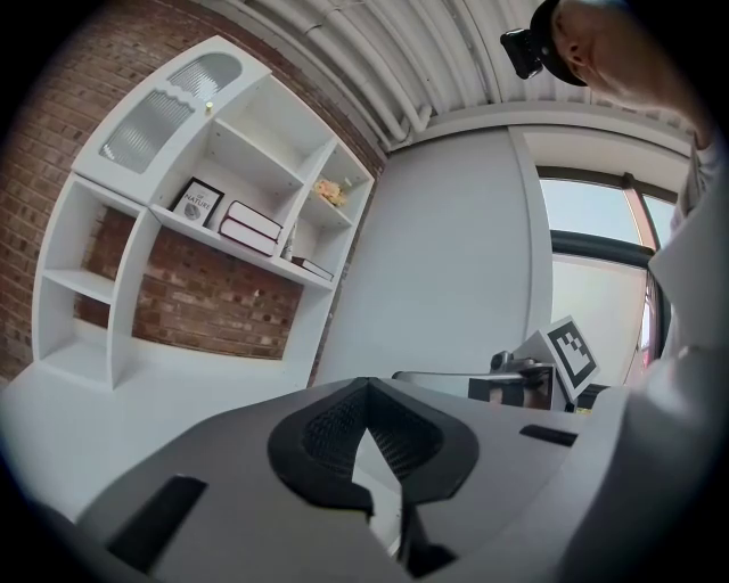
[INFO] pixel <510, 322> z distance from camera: 22.9 in
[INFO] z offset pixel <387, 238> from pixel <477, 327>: 16.8 in
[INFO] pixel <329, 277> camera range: 28.5 in
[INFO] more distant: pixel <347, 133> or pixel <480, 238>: pixel <347, 133>
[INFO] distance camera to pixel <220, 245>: 18.3 in
